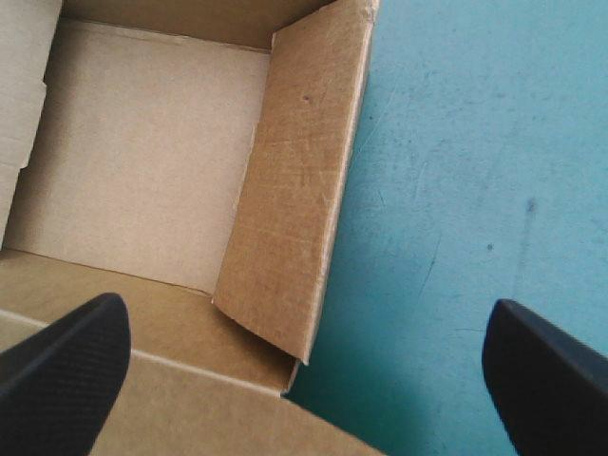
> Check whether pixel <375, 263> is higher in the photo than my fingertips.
Yes.
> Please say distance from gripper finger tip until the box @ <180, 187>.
I'd put it at 0.238 meters.
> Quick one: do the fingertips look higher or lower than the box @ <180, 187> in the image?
The fingertips are lower in the image.
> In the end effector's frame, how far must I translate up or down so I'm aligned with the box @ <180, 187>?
It's 0.034 meters down.
